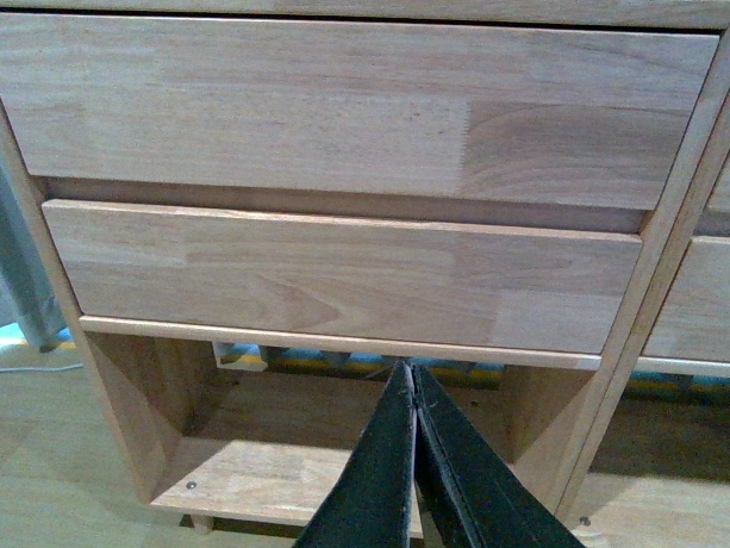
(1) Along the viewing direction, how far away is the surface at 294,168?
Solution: about 398 mm
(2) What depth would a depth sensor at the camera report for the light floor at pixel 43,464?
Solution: about 845 mm
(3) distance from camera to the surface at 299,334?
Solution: about 494 mm
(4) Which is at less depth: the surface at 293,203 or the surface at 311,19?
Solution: the surface at 311,19
